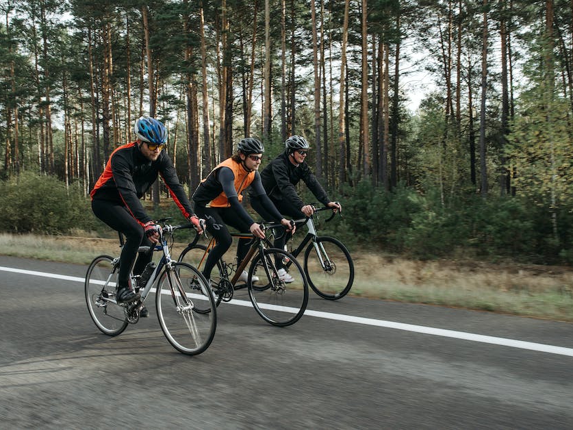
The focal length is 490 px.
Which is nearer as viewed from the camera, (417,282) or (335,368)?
(335,368)

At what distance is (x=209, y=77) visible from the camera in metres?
33.7

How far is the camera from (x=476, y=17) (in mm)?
27992

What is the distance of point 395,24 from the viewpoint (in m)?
27.4

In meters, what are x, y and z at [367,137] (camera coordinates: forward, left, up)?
(28.15, -4.65, 4.44)

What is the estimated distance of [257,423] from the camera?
3039mm

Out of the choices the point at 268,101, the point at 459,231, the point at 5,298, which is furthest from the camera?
the point at 268,101

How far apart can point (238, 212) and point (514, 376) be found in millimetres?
3154

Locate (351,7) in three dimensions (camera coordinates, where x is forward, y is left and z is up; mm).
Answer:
(26569, -3503, 11209)

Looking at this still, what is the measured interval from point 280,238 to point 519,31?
28.7 meters

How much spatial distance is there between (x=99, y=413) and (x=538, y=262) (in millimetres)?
13862

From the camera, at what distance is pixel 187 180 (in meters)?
71.7

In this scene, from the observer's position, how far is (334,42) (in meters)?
31.2

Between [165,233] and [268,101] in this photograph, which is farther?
[268,101]

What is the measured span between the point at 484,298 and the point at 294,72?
29.2 metres

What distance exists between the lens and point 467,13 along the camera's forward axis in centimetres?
2643

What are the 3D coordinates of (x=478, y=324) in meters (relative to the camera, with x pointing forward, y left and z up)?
(5.29, -2.04, -1.16)

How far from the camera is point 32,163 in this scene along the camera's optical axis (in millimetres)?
24040

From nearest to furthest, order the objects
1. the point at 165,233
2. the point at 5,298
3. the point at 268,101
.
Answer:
1. the point at 165,233
2. the point at 5,298
3. the point at 268,101

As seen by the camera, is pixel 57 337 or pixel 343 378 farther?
pixel 57 337

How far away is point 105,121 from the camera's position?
110ft

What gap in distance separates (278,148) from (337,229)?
359cm

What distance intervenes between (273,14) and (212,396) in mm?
27504
